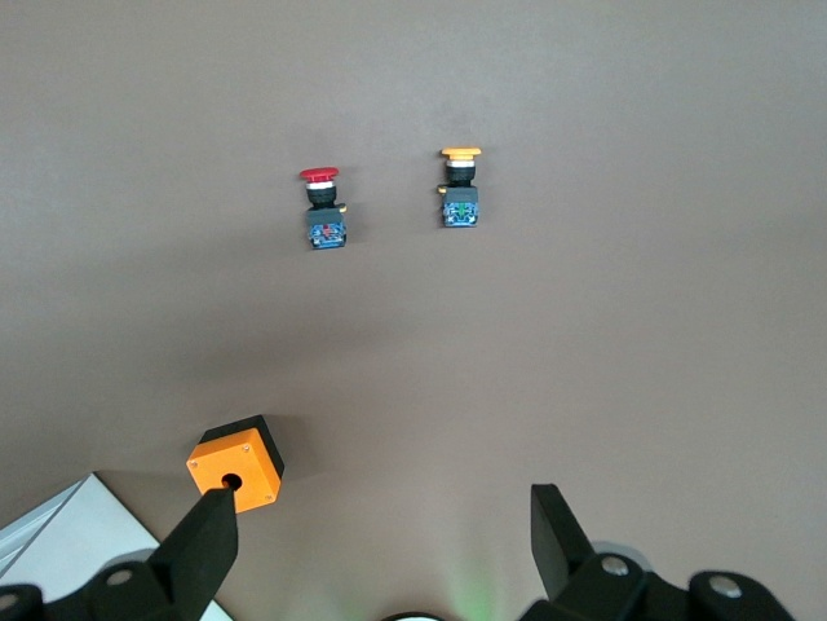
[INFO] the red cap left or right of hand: left
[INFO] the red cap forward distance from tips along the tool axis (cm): 33.0
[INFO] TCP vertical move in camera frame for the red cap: up
